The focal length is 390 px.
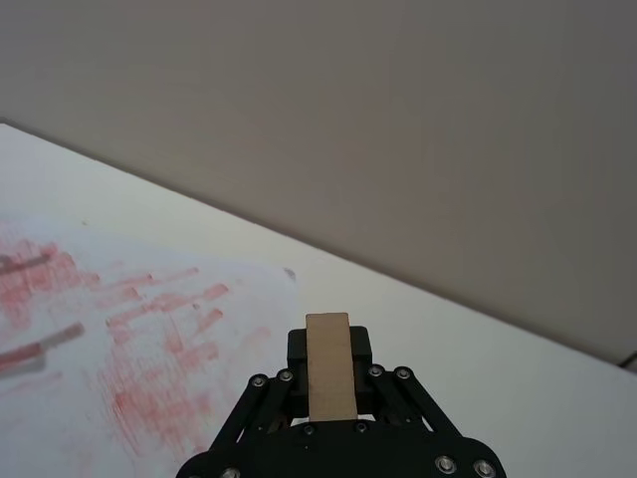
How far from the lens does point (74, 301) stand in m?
0.31

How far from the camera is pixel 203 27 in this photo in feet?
1.00

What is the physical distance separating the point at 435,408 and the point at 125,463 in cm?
20.6

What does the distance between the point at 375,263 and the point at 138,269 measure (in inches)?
8.72

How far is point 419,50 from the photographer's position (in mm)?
257

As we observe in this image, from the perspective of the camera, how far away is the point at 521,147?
271 millimetres

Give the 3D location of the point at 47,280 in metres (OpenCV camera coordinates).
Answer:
(-0.220, 0.034, 0.317)

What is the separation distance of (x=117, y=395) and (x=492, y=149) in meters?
0.31

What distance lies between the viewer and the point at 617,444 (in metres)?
0.30

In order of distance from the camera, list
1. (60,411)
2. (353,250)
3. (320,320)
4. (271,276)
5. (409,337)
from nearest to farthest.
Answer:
(320,320)
(60,411)
(409,337)
(271,276)
(353,250)

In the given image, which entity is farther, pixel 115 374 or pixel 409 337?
pixel 409 337

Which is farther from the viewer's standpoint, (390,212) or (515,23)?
(390,212)

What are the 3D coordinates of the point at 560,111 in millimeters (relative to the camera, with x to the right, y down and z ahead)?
(155, -82, 247)

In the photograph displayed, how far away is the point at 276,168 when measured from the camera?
14.52 inches

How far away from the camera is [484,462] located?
9.8 centimetres

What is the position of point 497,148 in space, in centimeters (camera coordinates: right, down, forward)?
(12.9, -6.4, 27.8)

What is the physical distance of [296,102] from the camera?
0.32 meters

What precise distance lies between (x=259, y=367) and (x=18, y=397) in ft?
0.51

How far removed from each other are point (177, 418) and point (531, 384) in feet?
0.91

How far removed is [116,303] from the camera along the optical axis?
0.31m

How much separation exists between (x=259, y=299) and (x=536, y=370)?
0.24 metres

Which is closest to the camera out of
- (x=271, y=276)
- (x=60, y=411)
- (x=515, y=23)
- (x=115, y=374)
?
(x=515, y=23)
